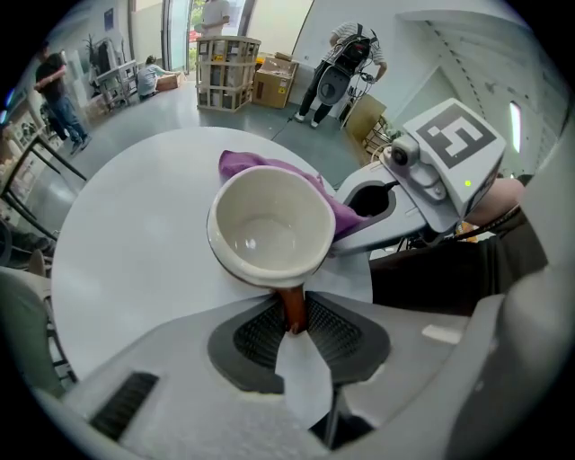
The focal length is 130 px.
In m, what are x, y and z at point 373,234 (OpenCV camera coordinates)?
(0.071, 0.006, 0.108)

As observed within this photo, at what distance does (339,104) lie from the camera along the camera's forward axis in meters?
2.039

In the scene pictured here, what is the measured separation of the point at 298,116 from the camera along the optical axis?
1.702 metres

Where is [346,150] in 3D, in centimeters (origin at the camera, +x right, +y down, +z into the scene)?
(84.9, -118.6, 184.1)

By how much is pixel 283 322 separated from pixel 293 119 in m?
2.351

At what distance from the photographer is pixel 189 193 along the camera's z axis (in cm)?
15.5

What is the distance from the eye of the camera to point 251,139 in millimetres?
230

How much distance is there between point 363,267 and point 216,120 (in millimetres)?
2000

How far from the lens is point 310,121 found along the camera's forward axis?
6.128 feet

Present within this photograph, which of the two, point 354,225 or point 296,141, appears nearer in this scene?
point 354,225

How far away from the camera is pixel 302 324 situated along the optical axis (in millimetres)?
100

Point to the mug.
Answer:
(271, 228)

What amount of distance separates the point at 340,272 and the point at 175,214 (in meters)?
0.226

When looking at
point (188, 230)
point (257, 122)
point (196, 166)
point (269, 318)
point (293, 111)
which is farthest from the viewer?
point (293, 111)

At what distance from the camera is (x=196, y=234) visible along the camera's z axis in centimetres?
13.9

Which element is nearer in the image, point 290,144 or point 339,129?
point 290,144

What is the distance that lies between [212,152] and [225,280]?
20.2 centimetres

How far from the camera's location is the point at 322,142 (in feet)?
5.611
